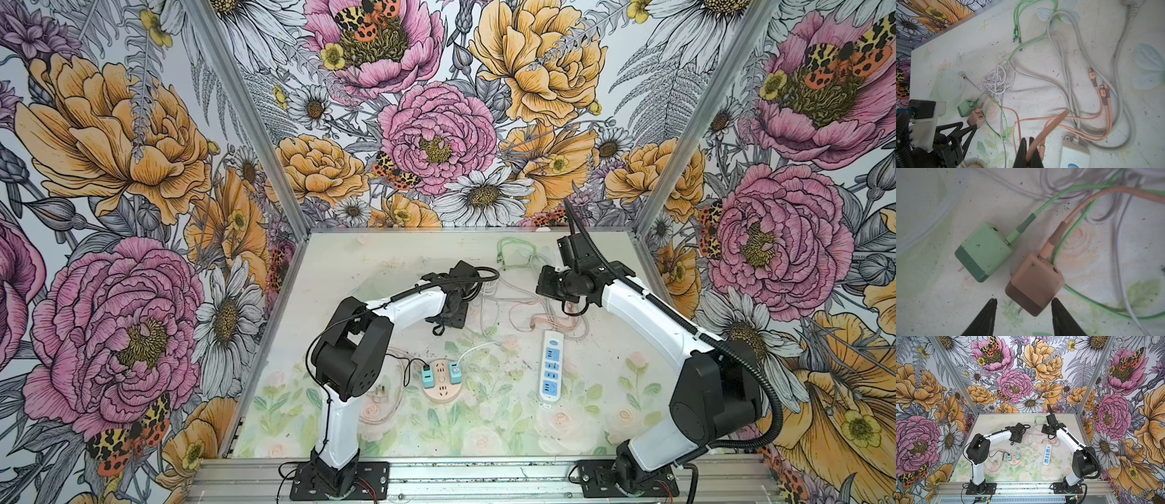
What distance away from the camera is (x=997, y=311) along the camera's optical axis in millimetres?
133

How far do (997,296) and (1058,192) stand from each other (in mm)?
134

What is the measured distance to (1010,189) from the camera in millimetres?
111

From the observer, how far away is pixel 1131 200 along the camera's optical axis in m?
0.11

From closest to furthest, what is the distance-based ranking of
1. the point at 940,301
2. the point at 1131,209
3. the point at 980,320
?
the point at 980,320 → the point at 1131,209 → the point at 940,301

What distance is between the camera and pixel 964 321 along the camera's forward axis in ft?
0.45

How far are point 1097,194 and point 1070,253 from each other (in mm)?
60

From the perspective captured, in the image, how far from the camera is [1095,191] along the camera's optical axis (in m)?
0.11

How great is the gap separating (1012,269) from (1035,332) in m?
0.08

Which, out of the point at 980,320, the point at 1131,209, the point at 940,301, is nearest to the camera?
the point at 980,320

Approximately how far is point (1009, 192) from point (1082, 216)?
3.30 inches

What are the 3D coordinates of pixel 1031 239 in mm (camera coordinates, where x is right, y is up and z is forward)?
(0, 14, 118)

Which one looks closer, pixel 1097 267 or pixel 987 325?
pixel 987 325

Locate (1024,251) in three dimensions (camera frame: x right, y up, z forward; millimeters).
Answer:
(-7, 1, 121)

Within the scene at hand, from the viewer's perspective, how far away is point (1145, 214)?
0.361 ft

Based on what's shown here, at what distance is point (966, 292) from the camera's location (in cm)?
13.2

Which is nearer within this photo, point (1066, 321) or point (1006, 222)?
point (1066, 321)

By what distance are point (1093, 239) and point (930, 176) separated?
201 millimetres

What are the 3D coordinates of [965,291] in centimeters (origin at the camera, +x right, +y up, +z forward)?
(-8.4, -4.7, 13.1)

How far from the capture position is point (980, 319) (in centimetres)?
7.1

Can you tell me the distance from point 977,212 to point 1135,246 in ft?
0.58

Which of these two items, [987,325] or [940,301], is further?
[940,301]

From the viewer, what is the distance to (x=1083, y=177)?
0.11 meters
